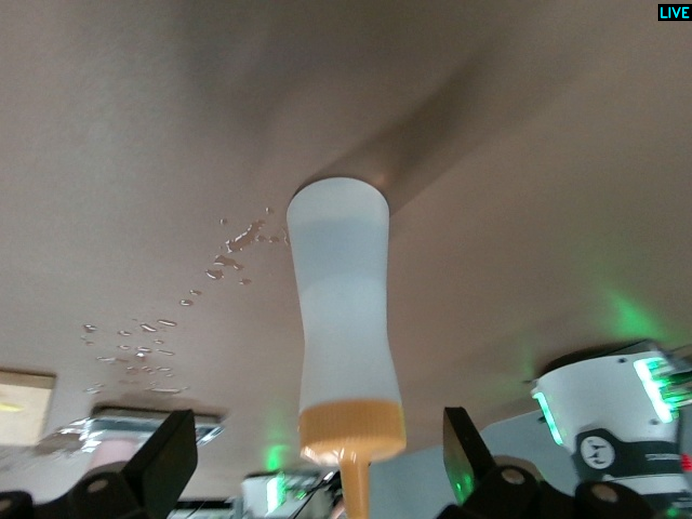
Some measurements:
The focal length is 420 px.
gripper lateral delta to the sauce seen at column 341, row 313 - 0.007 m right
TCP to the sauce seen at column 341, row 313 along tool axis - 0.068 m
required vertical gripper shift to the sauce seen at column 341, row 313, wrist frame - 0.023 m up
